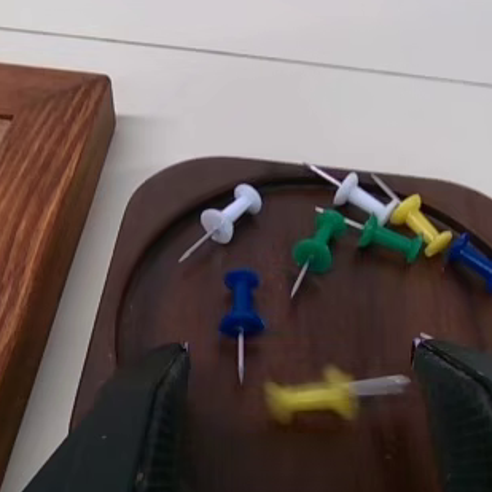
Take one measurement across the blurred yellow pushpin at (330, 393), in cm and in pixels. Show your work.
Actual size ≈ 2.7 cm
Edges: (265, 398), (405, 388)
Size in pixels = sqrt((405 - 265)^2 + (398 - 388)^2) = 140 px
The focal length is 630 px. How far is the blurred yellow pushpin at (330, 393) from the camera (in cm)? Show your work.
Distance = focal length * actual size / size in pixels = 630 * 2.7 / 140 = 12.2 cm
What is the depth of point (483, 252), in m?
0.143
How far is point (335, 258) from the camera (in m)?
0.138
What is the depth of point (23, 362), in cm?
11.7
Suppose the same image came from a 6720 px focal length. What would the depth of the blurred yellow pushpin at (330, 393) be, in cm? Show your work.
Distance = focal length * actual size / size in pixels = 6720 * 2.7 / 140 = 129.6 cm
